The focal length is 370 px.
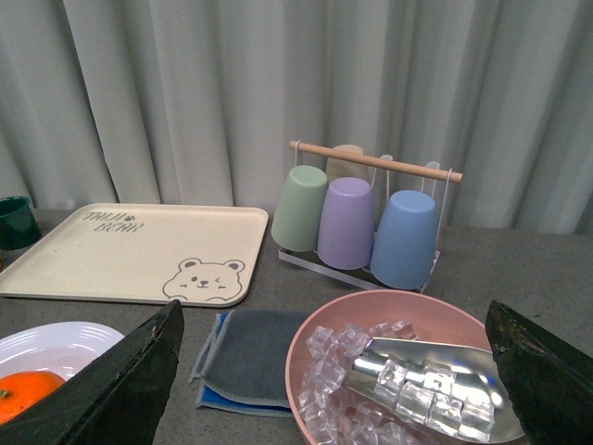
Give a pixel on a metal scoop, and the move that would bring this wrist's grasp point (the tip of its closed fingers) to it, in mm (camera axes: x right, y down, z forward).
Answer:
[435, 366], offset (111, 97, 213)

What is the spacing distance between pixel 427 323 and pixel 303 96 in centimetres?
40.0

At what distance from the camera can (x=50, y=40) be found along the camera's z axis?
1.882 feet

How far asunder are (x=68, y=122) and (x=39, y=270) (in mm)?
260

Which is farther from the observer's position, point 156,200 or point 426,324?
point 156,200

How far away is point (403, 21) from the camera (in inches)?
22.09

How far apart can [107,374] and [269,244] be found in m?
0.57

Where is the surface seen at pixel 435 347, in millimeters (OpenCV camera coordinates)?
(122, 105, 322)

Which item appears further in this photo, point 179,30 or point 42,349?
point 179,30

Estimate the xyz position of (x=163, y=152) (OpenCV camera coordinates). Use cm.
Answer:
(-25.0, -13.9, 68.9)

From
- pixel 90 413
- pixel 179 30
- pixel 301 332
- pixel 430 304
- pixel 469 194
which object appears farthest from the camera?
pixel 469 194

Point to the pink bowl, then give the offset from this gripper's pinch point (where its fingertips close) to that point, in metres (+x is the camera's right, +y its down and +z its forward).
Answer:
[306,358], offset (0.001, 0.098, 0.238)

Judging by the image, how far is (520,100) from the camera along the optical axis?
58.6 centimetres

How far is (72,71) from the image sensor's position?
0.61m

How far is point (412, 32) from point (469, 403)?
0.53 metres

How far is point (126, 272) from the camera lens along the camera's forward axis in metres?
0.57

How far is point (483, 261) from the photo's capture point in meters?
0.60

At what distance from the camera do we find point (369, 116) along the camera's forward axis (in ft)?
2.00

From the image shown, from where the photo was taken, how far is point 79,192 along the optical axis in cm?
73.9
